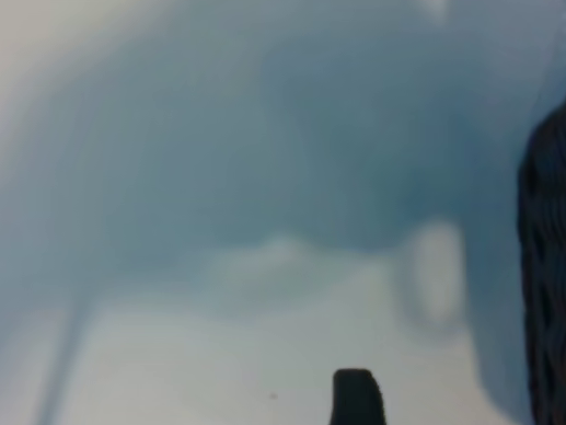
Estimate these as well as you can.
what is distance between point column 318, row 27 and point column 218, row 163
A: 2.2 centimeters
B: 5.1 centimeters
C: 3.3 centimeters
Answer:
B
Give the depth of point column 505, row 256 relative to the camera.
A: 37.6 centimeters
B: 26.3 centimeters
C: 12.9 centimeters
D: 18.4 centimeters
Answer:
D
What's the distance from my viewpoint to point column 318, row 27?
A: 35.3 centimeters
B: 8.5 centimeters
C: 17.3 centimeters
Answer:
C
What is the distance between the camera and point column 137, row 187?
A: 16.8 centimeters
B: 10.0 centimeters
Answer:
A
Check whether the distance from the camera to point column 427, row 128 is below 35 centimeters.
A: No
B: Yes
Answer:
B
